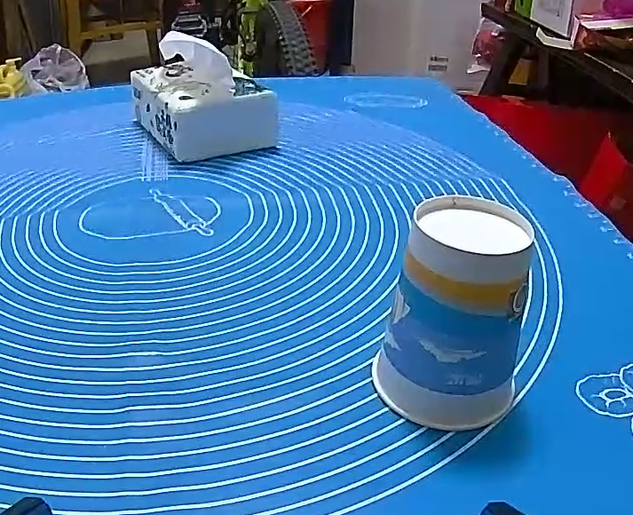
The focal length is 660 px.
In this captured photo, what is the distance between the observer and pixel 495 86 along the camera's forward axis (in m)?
1.396

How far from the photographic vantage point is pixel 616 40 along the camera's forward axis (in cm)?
98.0

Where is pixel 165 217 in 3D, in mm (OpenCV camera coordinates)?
(-100, -28, 436)

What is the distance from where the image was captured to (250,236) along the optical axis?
419mm

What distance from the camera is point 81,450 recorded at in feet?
0.842

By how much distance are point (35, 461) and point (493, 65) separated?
4.505 feet

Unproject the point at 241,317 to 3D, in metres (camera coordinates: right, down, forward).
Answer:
(-0.039, 0.031, 0.344)

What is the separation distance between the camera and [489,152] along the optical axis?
58.1 cm

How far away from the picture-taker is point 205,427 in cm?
27.3

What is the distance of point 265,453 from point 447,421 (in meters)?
0.080

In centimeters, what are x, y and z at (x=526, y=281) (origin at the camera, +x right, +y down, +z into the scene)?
(8.5, 0.8, 26.2)

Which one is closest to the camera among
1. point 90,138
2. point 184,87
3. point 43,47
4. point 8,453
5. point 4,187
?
point 8,453

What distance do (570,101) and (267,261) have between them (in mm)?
1161

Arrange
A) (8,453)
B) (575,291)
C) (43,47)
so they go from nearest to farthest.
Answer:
1. (8,453)
2. (575,291)
3. (43,47)

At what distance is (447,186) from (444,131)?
137 millimetres

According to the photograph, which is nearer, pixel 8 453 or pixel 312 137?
pixel 8 453

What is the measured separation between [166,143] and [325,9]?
6.284ft

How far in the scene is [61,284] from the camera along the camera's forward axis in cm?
36.5

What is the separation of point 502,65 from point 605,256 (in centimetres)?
105.7

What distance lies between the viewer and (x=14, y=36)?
1934 millimetres

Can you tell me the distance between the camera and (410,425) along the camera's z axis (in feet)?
0.921

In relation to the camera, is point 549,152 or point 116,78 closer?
point 549,152

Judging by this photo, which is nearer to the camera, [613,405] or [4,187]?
[613,405]
